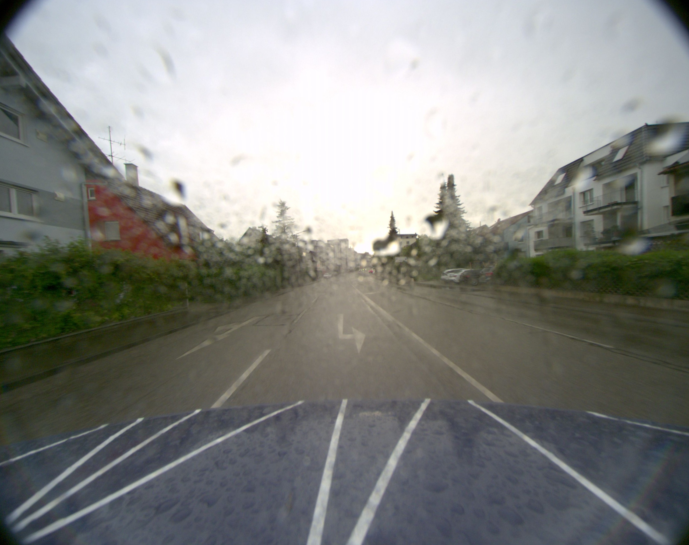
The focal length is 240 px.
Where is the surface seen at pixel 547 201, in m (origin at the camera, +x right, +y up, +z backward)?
(22.98, 7.97, -27.81)

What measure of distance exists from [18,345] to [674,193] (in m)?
30.1

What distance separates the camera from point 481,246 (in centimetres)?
4334

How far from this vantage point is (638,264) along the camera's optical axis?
8140mm

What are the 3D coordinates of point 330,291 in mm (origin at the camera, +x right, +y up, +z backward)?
(-1352, -1836, -23247)

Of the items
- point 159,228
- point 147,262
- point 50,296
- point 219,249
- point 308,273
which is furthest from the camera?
point 308,273

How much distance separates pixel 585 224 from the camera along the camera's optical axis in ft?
76.5

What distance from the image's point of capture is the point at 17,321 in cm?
519

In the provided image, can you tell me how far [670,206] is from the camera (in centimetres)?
1550

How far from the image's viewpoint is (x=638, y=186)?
18648mm

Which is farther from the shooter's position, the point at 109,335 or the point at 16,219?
the point at 16,219

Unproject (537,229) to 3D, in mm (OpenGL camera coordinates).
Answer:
(23330, 5111, -29570)

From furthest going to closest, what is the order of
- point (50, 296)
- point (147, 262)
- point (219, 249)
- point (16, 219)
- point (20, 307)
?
point (219, 249) > point (16, 219) > point (147, 262) > point (50, 296) > point (20, 307)

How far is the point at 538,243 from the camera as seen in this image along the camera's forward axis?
1078 inches

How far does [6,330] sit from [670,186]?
99.2 ft

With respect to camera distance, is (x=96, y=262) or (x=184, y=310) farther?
(x=184, y=310)

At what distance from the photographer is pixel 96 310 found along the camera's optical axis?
23.1 ft

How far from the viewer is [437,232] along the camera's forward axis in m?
40.9

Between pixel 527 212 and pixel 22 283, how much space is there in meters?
50.0

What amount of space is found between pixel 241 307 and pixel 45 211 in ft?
27.9

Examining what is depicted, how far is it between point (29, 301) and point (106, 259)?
6.38ft

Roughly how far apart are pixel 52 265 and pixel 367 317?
8656mm

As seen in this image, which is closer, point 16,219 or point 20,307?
point 20,307
